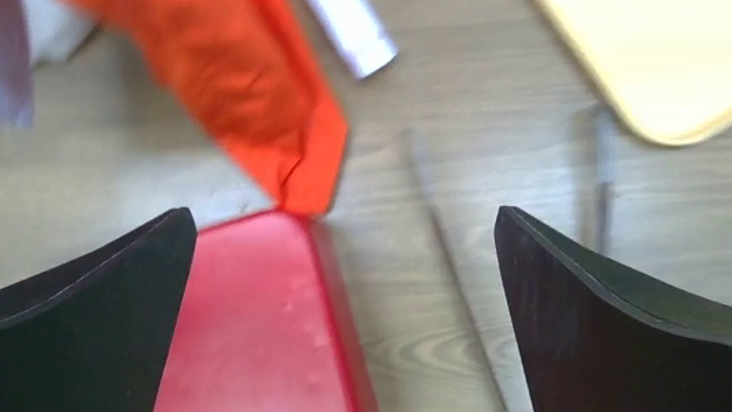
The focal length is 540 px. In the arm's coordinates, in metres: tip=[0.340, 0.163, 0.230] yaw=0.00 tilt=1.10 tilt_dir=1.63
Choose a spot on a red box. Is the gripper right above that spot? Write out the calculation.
Red box: pixel (265, 394)
Spot straight below the gripper: (398, 252)
Error right in the picture: about -0.069 m
Error up in the picture: about -0.076 m
Picture right, in the arm's axes = (cos(yaw), sin(yaw)) = (cos(0.00), sin(0.00)) = (1.000, 0.000)
Picture up, in the arm's axes = (-sin(yaw), cos(yaw)) = (0.000, 1.000)
Move = error right * picture right + error up * picture up = -0.069 * (1.000, 0.000) + (-0.076) * (0.000, 1.000) = (-0.069, -0.076) m
Goal = tip + move = (0.340, 0.163) + (-0.069, -0.076) = (0.271, 0.087) m
Length of the move = sqrt((-0.069)^2 + (-0.076)^2) = 0.103 m
Lined up (within 0.02 m)? 0.103 >= 0.02, so no
